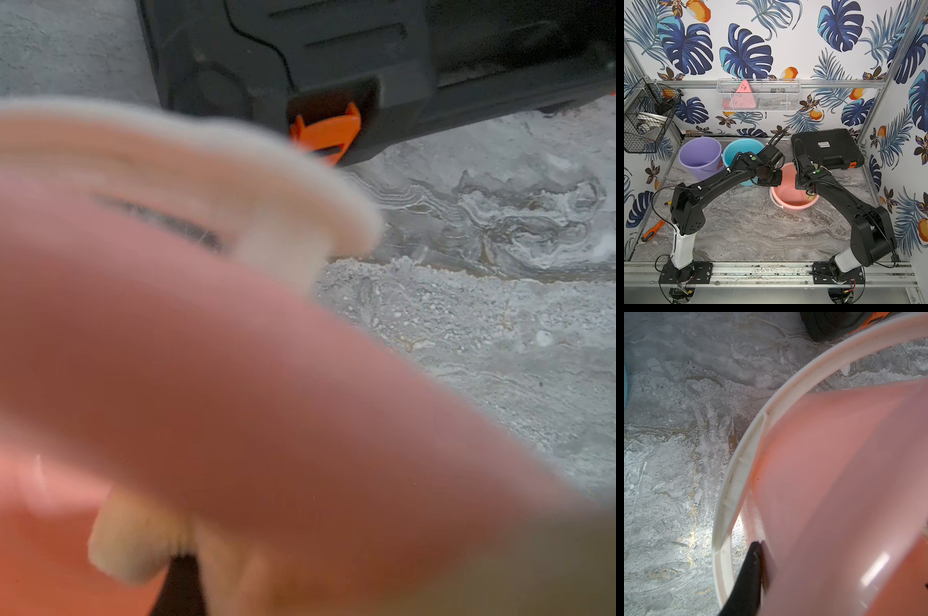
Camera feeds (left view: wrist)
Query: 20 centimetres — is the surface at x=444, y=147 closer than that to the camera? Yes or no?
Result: No.
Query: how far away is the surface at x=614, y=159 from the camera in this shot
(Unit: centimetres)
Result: About 29.5 centimetres.
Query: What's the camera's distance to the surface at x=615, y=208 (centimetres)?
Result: About 29.2 centimetres.
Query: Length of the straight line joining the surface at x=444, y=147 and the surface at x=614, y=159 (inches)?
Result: About 4.7 inches.
